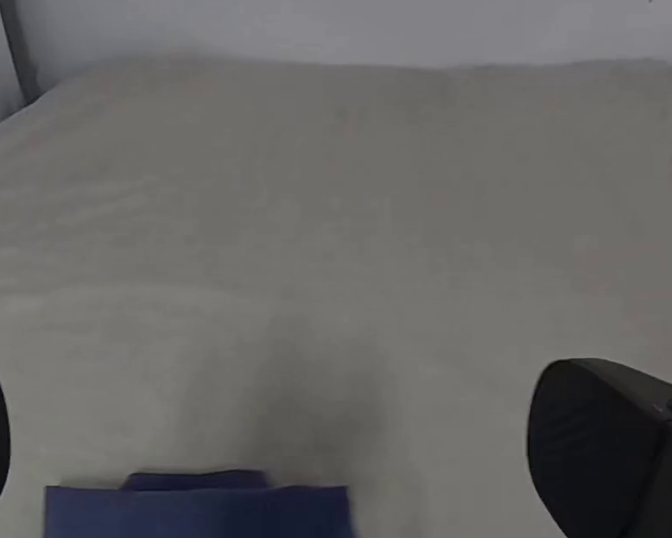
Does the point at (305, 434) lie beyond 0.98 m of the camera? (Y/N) N
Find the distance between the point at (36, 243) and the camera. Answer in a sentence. From the viewpoint of this photo, the point at (36, 243) is 0.543 m away.
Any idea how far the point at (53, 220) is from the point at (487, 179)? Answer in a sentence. The real-world distance between the point at (53, 220) and the point at (487, 179) is approximately 0.596 m.
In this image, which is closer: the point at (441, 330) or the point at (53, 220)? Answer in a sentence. Between the point at (441, 330) and the point at (53, 220), the one closer to the camera is the point at (441, 330).
